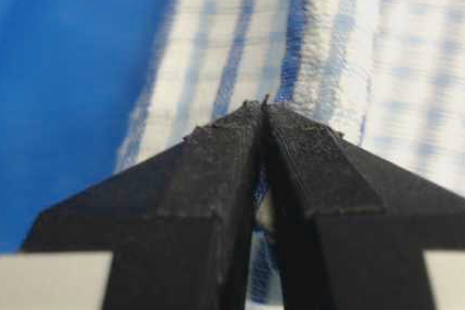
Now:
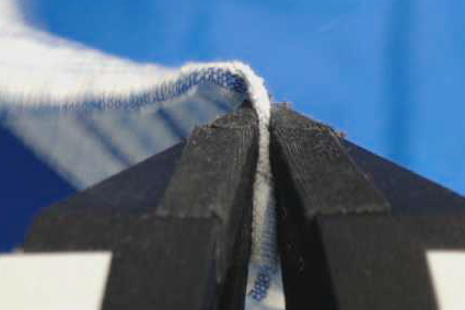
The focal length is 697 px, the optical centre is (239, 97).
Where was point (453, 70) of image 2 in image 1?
out of view
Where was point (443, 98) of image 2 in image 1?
out of view
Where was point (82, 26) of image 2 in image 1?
out of view
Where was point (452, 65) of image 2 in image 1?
out of view
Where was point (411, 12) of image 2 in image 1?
out of view
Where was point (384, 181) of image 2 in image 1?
on the gripper
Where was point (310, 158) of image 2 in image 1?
on the gripper
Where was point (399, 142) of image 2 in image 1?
out of view
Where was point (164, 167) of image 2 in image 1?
on the gripper
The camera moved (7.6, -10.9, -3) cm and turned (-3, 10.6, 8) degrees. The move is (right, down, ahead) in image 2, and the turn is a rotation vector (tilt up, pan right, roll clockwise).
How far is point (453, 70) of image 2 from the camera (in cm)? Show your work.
In image 1: out of view, so can't triangulate
Depth: about 33.3 cm
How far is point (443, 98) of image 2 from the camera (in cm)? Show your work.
In image 1: out of view, so can't triangulate
Depth: about 32.8 cm
